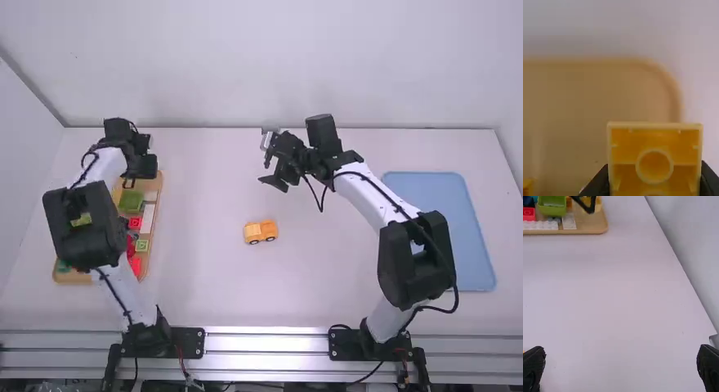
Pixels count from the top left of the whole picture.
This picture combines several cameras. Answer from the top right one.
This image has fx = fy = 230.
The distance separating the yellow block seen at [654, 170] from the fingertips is 1.5 centimetres.
